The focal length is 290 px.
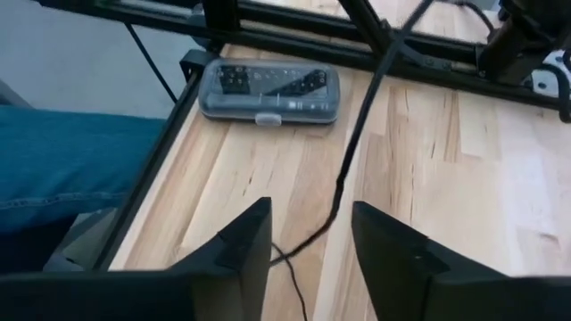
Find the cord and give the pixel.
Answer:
(343,178)

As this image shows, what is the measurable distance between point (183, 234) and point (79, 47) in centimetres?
156.0

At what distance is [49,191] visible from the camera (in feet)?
1.399

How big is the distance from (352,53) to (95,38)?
5.054ft

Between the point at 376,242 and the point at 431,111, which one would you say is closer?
the point at 376,242

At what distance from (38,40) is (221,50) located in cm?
156.5

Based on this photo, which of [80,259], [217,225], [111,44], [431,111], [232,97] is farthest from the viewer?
[111,44]

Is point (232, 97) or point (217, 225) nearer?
point (217, 225)

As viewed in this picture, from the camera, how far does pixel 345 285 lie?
25.4 cm

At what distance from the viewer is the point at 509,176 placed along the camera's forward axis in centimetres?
31.2

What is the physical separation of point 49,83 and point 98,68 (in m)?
0.209

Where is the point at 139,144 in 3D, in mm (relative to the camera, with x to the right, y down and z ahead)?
(-217, -26, 423)

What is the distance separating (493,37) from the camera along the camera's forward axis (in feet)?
1.120

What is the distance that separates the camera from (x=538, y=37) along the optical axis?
29.5 centimetres

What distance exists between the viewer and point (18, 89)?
124.6cm

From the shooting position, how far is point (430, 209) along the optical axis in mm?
291

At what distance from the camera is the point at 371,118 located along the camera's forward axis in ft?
1.124

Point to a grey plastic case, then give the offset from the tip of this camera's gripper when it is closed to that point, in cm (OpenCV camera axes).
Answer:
(268, 89), offset (-3.1, -9.9, 21.2)

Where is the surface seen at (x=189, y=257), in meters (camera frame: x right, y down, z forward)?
(-0.021, 0.021, 0.063)
